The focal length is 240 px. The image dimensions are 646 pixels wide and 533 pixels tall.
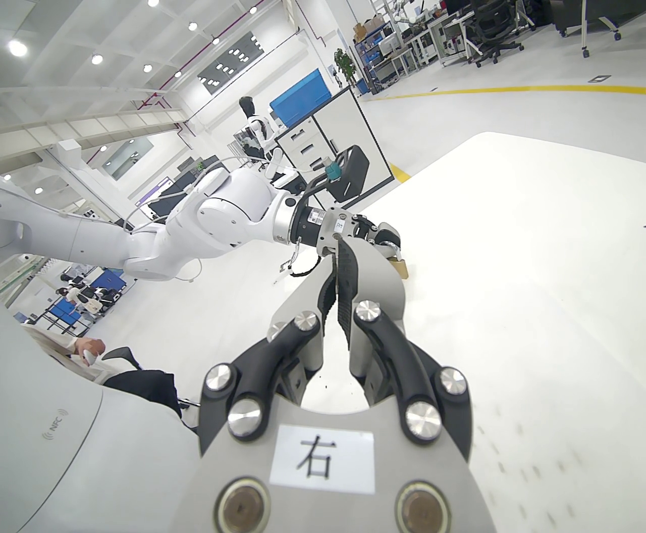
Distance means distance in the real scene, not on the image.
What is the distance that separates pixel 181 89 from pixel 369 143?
575.9cm

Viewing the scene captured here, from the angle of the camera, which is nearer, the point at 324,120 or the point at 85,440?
the point at 85,440

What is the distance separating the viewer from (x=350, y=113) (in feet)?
6.707

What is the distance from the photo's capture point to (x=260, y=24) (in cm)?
518.2

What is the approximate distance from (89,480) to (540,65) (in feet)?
13.314

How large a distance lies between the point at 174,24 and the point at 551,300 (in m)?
6.273

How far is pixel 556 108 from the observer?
170.6 cm

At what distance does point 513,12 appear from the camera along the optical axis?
10.328 feet

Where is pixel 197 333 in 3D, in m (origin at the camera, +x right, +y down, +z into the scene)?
(-1.303, 0.835, 2.397)

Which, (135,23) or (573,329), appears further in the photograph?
(135,23)

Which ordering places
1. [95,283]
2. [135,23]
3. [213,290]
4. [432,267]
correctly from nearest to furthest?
[432,267] → [213,290] → [135,23] → [95,283]

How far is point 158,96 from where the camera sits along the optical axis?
17.585 feet

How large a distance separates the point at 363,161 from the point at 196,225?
0.849 feet

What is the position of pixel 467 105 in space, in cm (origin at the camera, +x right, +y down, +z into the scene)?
(166.1, -170.0, 273.8)

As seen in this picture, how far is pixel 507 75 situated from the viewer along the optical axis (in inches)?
106.37

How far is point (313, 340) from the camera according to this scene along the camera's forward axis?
3.30 inches

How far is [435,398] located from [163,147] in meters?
7.193

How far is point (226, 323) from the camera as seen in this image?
2214 millimetres

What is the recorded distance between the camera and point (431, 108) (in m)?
3.440

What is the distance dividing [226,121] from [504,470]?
23.265 feet

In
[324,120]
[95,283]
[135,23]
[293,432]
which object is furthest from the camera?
[95,283]

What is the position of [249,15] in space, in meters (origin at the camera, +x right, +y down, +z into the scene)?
(-1.695, -5.236, 5.043)

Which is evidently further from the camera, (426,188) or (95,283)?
(95,283)
